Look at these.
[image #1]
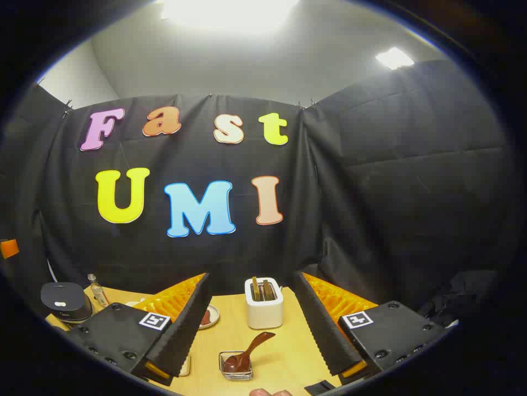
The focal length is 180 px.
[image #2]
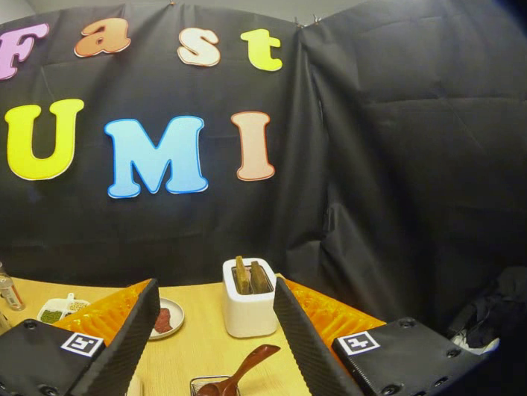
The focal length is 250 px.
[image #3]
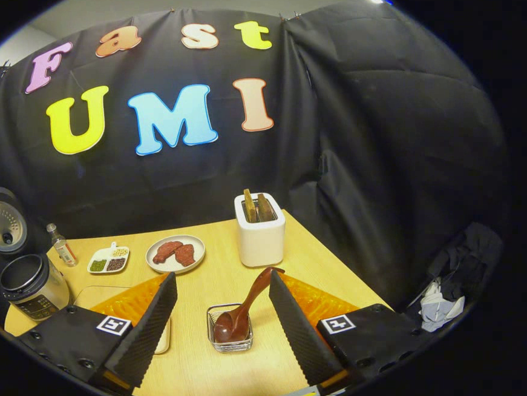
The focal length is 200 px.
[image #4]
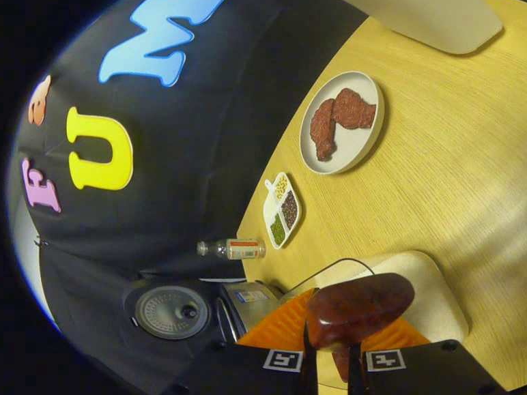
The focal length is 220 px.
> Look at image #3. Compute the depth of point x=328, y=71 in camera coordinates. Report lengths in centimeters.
About 77.3 cm.
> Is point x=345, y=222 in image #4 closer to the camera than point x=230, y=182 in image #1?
Yes.
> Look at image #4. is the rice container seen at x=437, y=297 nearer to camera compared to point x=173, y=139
Yes.
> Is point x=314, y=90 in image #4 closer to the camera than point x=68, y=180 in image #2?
Yes.
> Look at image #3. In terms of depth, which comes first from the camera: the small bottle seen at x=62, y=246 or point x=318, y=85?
The small bottle seen at x=62, y=246.
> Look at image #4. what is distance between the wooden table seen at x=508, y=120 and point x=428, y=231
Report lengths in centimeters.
About 17.2 cm.
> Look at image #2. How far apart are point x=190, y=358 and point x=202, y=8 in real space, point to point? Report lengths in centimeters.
About 152.5 cm.
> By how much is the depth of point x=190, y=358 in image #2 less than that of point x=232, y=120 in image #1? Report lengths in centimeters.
63.8 cm.
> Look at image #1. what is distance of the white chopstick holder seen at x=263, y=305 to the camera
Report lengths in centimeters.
About 46.6 cm.
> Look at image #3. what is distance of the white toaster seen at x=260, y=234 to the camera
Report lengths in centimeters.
About 48.7 cm.
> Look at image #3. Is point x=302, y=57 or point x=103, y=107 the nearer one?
Point x=103, y=107.
